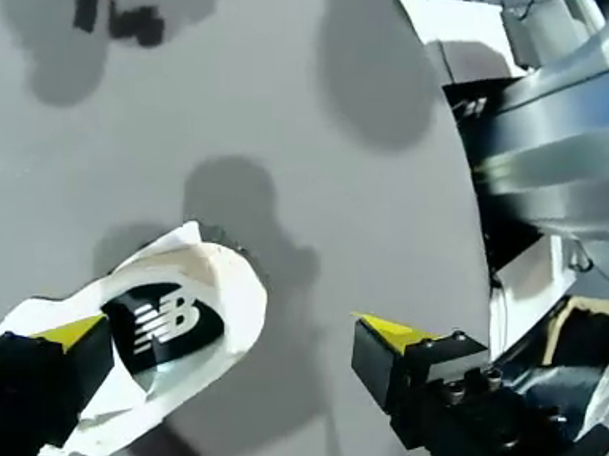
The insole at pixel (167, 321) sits 204 mm from the camera.
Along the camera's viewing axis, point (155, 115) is 235 mm out.
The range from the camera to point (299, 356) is 275 mm.
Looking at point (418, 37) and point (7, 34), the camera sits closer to point (7, 34).
